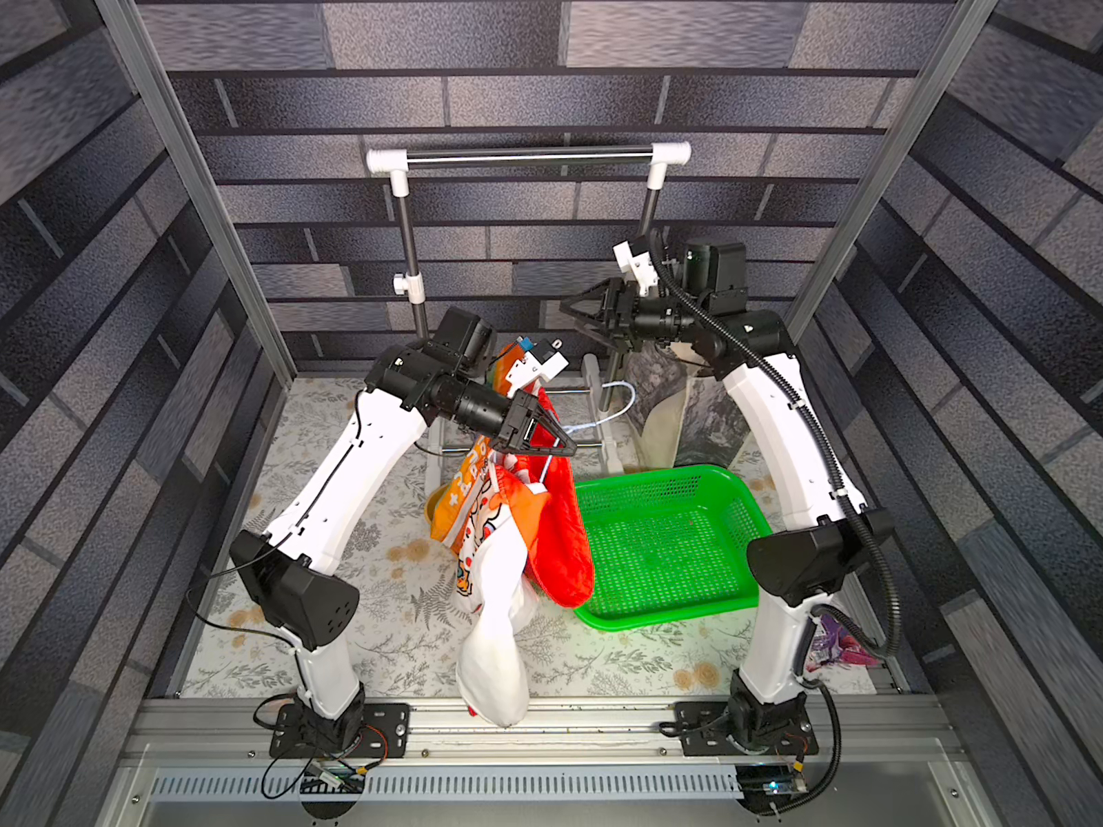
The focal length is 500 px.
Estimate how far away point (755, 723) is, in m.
0.662
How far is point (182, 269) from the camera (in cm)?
86.9
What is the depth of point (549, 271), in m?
1.052
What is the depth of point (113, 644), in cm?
71.5
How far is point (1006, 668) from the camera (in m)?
0.674
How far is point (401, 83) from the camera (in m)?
0.795
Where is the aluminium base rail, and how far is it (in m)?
(620, 761), 0.747 m
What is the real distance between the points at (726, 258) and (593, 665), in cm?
64.5
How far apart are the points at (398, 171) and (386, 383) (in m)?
0.342
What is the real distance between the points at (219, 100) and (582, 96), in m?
0.587
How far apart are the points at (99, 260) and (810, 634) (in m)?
1.017
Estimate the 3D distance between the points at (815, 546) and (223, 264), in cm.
108.8
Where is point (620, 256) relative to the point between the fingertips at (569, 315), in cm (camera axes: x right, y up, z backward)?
6.5, 7.5, 3.1
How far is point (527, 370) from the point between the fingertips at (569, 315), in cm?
13.5
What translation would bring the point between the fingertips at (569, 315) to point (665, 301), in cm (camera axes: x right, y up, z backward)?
11.3, 0.3, 7.6
